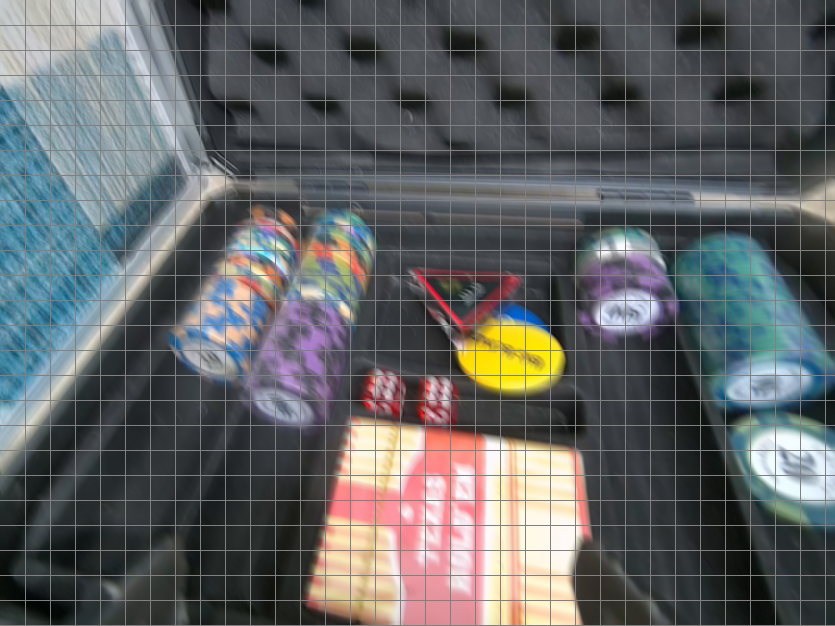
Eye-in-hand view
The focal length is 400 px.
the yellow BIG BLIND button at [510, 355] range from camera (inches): 7
